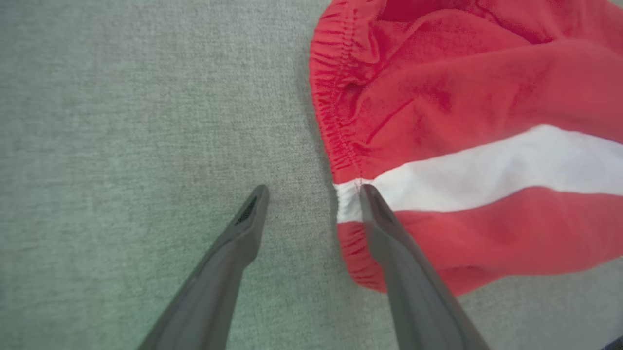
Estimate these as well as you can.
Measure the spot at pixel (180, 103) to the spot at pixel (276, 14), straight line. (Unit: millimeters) Best guess: 66mm.
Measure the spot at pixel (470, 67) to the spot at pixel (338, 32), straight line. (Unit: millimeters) Best guess: 67mm.
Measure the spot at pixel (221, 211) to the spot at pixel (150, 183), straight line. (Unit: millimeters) Best guess: 30mm.
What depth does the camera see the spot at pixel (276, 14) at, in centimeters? It's about 11.6cm away.
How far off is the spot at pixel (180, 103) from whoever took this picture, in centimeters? 9.9cm.
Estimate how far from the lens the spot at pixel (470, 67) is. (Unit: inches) Around 4.4in.
